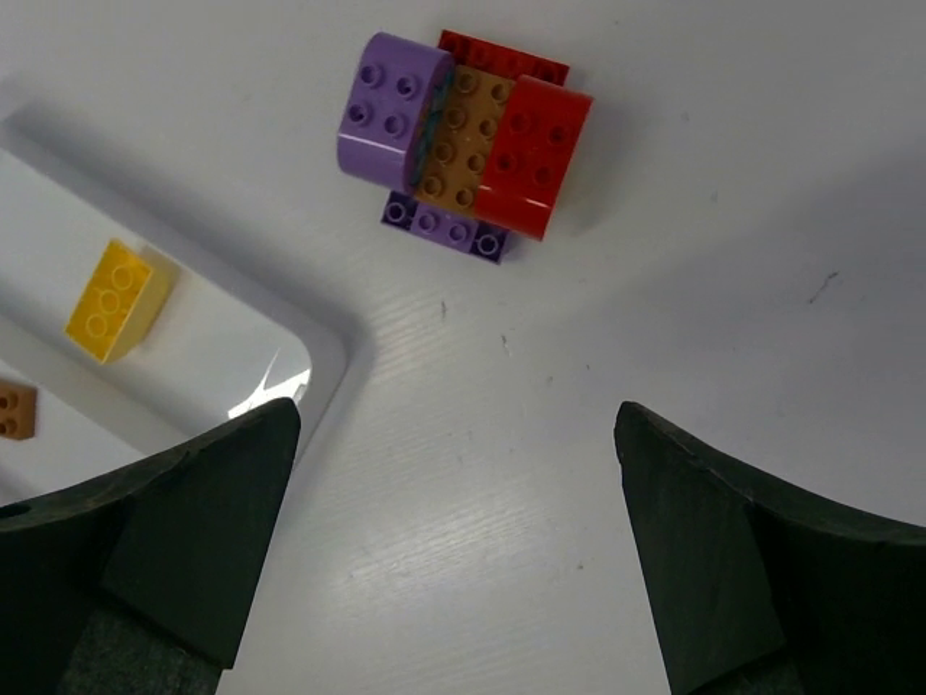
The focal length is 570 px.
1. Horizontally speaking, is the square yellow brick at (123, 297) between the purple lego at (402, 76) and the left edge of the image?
yes
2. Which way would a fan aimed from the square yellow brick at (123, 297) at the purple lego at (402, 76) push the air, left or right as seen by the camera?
right
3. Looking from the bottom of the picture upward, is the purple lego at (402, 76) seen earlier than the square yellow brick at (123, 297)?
no
